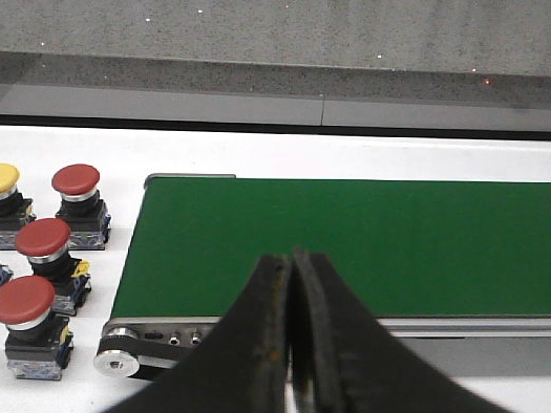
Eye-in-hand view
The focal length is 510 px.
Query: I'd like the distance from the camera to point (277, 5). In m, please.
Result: The depth is 0.725 meters.
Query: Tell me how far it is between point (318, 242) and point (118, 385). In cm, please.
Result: They're about 17.8 centimeters apart.
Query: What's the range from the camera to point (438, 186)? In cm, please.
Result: 46.3 centimeters, roughly.
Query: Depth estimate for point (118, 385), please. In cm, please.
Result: 38.6 centimeters, roughly.
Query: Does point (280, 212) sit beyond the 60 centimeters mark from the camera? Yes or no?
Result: no
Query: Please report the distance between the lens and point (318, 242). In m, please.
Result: Its depth is about 0.404 meters.
